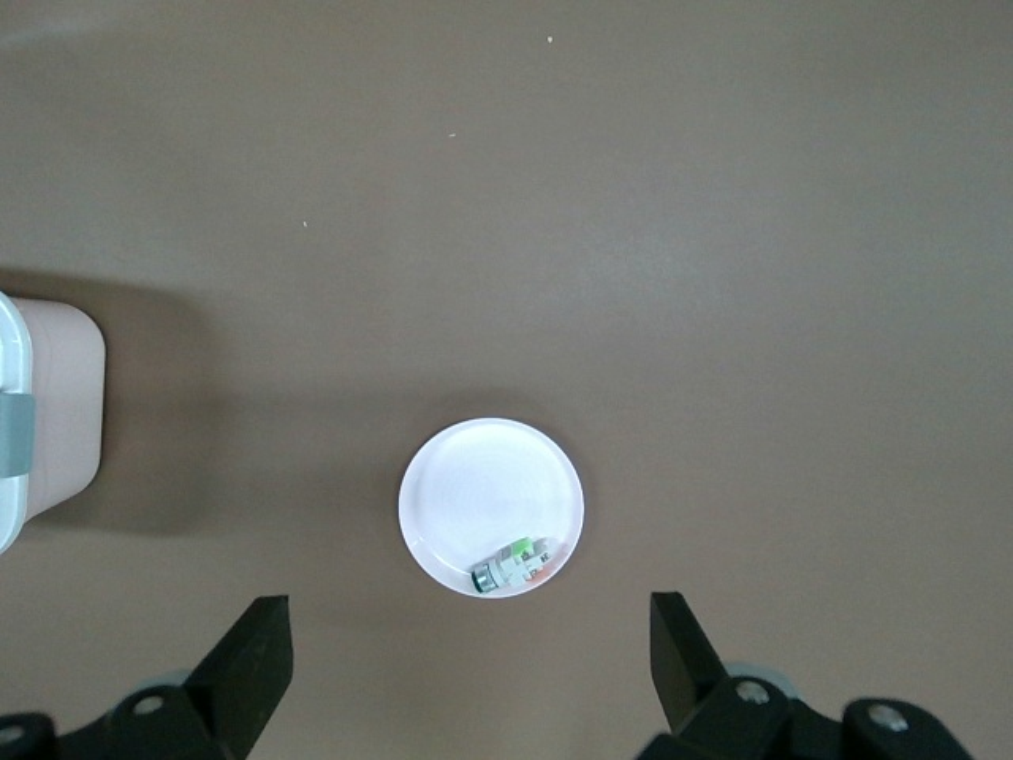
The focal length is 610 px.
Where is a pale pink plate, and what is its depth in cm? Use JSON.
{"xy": [477, 493], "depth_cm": 62.2}
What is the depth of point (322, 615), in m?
0.637
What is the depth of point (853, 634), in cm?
63.2
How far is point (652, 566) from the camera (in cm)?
62.8
